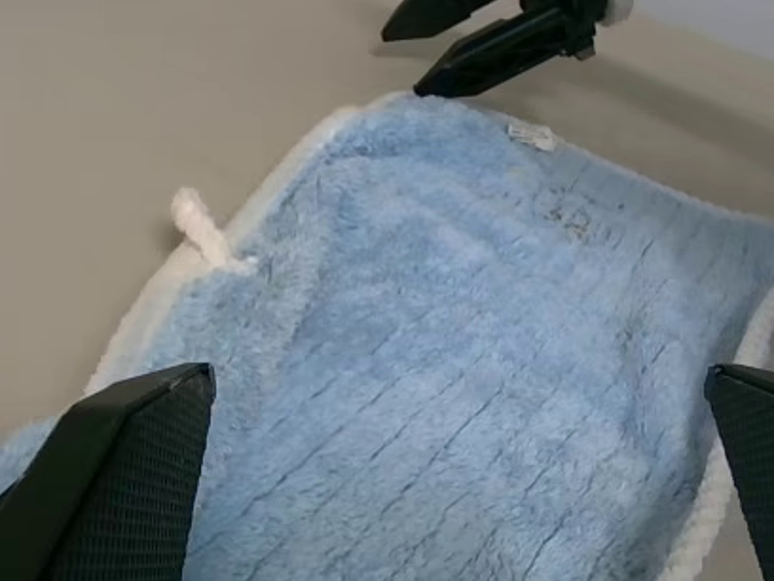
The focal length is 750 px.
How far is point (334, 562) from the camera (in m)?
0.132
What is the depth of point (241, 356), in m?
0.158
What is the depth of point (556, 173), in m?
0.255
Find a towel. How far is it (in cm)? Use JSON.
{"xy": [461, 323], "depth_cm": 18.4}
